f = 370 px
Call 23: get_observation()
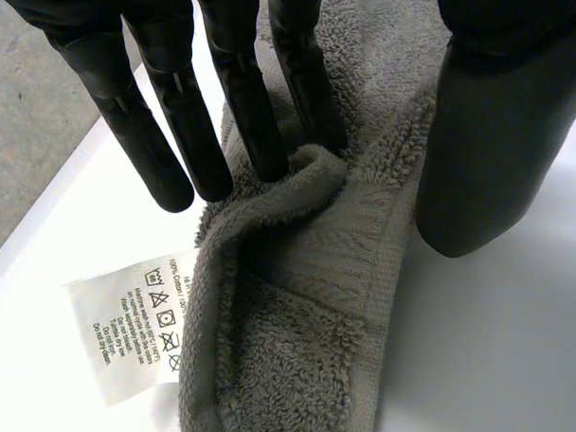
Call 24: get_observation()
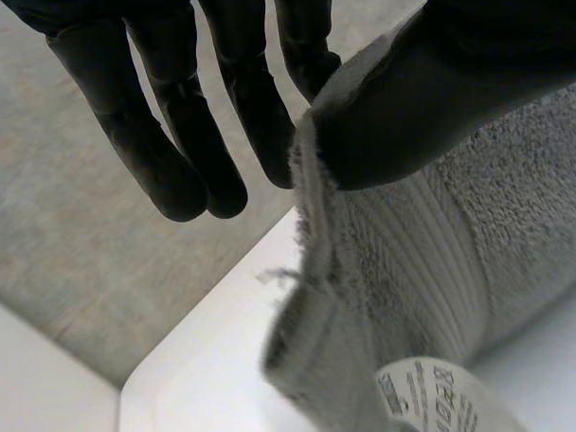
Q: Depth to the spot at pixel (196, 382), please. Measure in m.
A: The spot at pixel (196, 382) sits about 0.480 m away.
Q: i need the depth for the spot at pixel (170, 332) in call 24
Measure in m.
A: The camera is 0.683 m from the spot at pixel (170, 332) in call 24.
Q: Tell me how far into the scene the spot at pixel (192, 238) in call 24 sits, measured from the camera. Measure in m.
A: Close to 0.688 m.
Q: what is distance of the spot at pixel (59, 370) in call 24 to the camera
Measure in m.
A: Looks like 0.560 m.
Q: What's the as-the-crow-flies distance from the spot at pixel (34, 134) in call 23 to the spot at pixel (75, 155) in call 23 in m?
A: Roughly 0.065 m.
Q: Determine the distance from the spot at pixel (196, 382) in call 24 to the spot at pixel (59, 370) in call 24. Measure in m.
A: That's roughly 0.247 m.
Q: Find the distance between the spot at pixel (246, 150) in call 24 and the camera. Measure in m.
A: Somewhere near 0.713 m.
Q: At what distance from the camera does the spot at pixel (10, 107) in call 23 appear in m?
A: Approximately 0.540 m.
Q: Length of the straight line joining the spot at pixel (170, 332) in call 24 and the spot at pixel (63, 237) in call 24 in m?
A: Roughly 0.247 m.
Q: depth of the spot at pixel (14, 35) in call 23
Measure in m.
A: Approximately 0.526 m.
